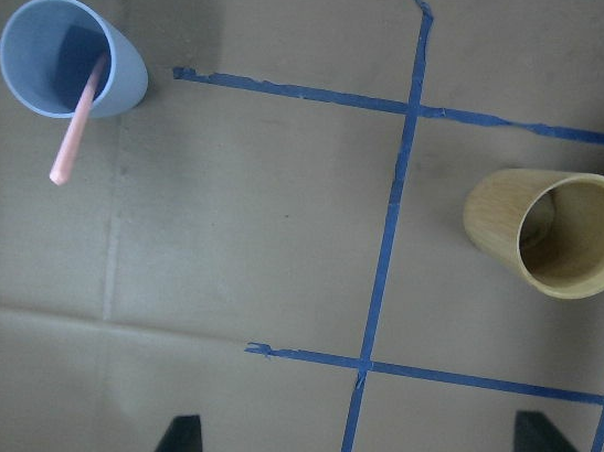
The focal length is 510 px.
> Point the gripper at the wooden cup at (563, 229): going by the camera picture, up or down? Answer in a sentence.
Judging by the wrist camera, the tool tip reaches alignment with the wooden cup at (563, 229) by moving up.
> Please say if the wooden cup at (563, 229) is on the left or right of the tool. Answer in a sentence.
With the gripper as reference, the wooden cup at (563, 229) sits to the right.
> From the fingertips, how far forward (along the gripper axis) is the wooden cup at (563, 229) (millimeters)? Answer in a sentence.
The wooden cup at (563, 229) lies ahead of the gripper tips, along the gripper axis, by 265 millimetres.
